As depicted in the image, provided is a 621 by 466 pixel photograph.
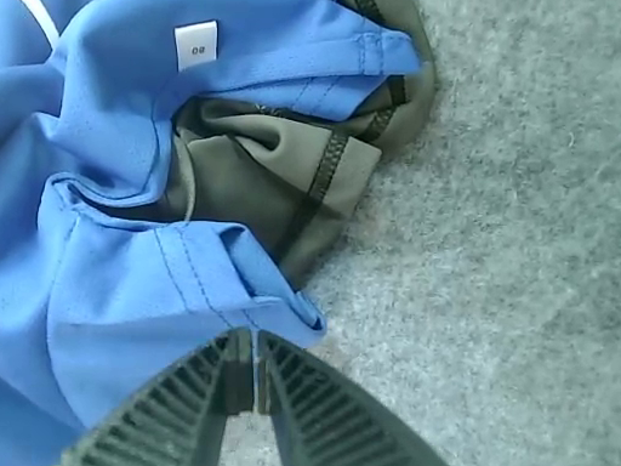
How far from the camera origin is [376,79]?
185 millimetres

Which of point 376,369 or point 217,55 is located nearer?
point 217,55

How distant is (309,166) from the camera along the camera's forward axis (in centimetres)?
18.3

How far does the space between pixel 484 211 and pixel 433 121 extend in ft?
0.13

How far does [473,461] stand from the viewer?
0.22 meters

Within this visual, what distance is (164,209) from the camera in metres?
0.17

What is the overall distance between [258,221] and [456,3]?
0.350 feet

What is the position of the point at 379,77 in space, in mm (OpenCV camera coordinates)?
(23, -51, 185)

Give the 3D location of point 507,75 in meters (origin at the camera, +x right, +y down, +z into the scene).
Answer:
(0.071, -0.057, 0.206)

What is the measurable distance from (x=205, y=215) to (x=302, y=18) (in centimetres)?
7.2

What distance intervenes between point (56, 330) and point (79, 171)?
48 mm

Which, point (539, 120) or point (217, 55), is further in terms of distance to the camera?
point (539, 120)

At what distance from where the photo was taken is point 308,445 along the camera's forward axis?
90 mm

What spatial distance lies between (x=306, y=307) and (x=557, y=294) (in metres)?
0.10

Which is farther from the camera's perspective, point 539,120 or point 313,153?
point 539,120

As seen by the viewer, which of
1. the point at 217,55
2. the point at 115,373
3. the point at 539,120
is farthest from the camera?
the point at 539,120

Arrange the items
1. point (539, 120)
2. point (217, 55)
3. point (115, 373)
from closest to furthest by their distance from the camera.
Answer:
point (115, 373) < point (217, 55) < point (539, 120)

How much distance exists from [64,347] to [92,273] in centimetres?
2.3

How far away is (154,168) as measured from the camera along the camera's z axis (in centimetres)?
16.0

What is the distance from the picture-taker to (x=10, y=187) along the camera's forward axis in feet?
0.52

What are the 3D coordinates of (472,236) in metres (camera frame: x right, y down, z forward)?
(0.062, 0.001, 0.213)

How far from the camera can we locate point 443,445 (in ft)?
0.72

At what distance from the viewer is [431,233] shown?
0.21m
